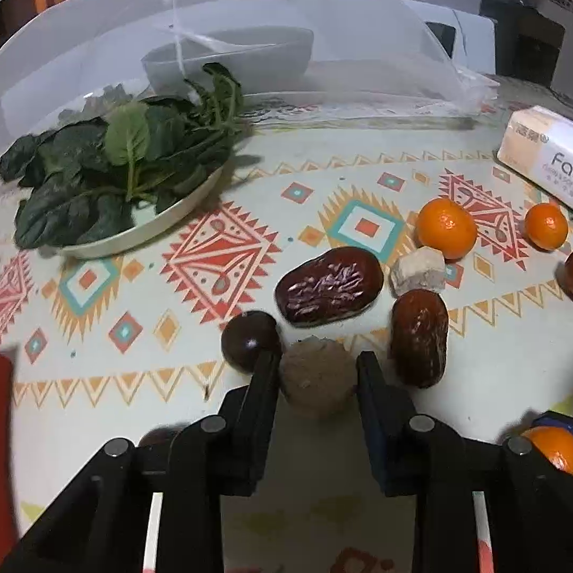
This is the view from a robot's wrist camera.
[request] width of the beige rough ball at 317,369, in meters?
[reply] About 0.027 meters.
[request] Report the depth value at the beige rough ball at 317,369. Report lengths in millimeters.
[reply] About 109 millimeters from the camera.
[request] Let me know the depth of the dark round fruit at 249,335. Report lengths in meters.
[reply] About 0.130 meters.
